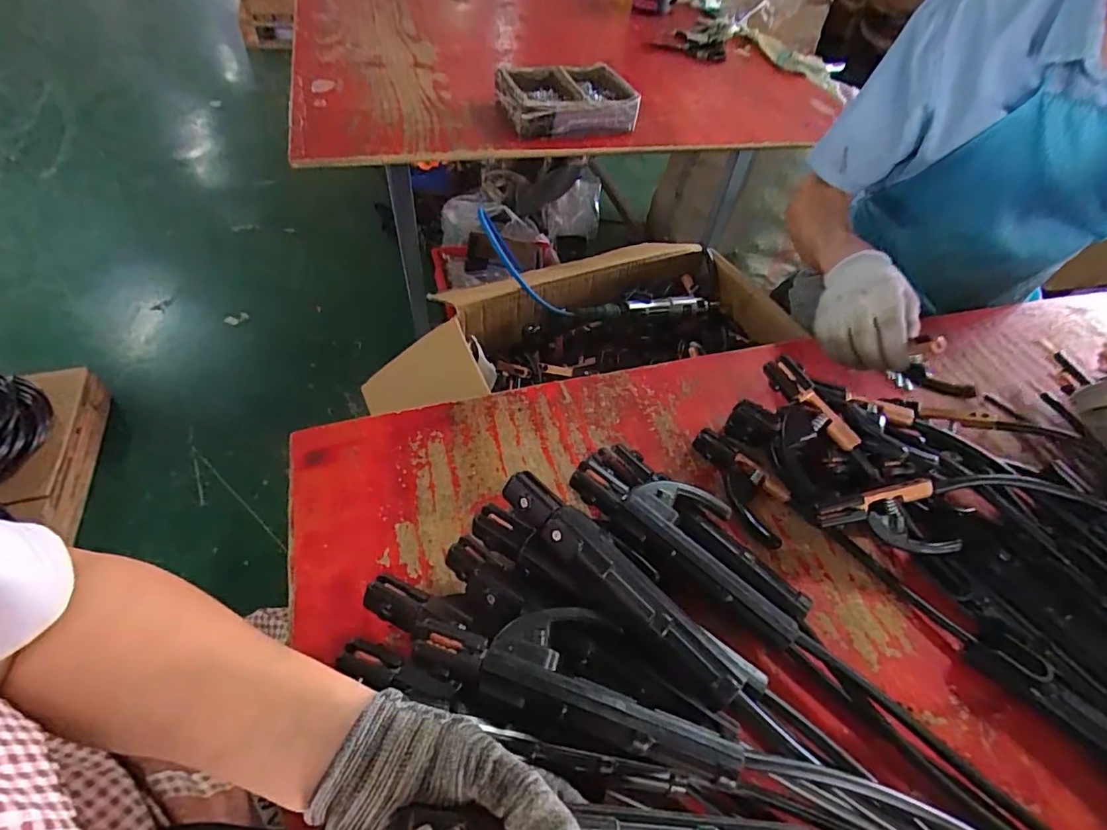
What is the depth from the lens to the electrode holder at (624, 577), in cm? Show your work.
Opposite edges: (510, 480), (734, 698)
True size across the view ≈ 21.0 cm
Size in the image = √((734 - 510)² + (698 - 480)²) = 313 px
Focal length ≈ 530 px
Distance from the camera = focal length × true size / size in the image = 530 × 21.0 / 313 = 35.6 cm
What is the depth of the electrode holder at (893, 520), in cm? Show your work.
Opposite edges: (817, 517), (933, 492)
True size across the view ≈ 10.2 cm
Size in the image = √((933 - 817)² + (517 - 492)²) = 119 px
Distance from the camera = focal length × true size / size in the image = 530 × 10.2 / 119 = 45.4 cm
